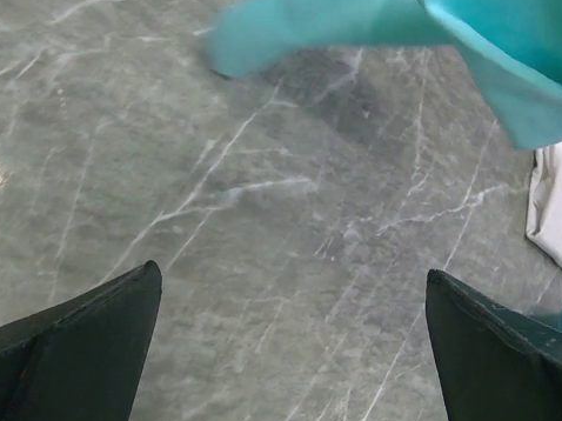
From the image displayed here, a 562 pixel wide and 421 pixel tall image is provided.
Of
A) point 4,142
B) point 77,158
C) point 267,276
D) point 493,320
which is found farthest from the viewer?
point 267,276

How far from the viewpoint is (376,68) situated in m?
0.497

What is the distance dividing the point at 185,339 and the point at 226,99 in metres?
0.192

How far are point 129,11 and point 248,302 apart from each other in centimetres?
23.7

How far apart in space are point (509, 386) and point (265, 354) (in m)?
0.319

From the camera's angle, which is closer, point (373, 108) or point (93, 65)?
point (93, 65)

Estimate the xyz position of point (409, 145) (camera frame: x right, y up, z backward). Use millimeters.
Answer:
(148, 75, -521)

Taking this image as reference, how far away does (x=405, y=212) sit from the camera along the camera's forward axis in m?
0.506

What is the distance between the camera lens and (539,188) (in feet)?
2.236

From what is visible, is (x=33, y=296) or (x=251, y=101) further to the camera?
(x=251, y=101)

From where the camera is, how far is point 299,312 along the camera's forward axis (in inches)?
16.11

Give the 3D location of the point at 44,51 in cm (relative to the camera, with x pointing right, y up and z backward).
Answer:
(-15.1, 10.2, -30.5)

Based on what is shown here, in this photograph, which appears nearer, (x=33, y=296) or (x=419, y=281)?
(x=33, y=296)

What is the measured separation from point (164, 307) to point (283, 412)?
0.476 feet

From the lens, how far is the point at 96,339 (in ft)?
0.353

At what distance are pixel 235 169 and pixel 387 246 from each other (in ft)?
0.641

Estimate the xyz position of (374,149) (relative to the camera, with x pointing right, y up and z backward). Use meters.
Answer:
(0.099, 0.064, -0.484)

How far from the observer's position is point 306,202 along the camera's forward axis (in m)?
0.423

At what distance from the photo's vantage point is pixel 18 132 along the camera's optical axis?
293mm

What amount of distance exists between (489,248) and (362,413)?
30.1cm

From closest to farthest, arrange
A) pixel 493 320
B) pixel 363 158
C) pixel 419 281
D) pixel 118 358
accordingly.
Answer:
pixel 493 320
pixel 118 358
pixel 363 158
pixel 419 281

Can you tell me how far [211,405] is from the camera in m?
0.352

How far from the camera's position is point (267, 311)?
38.9cm
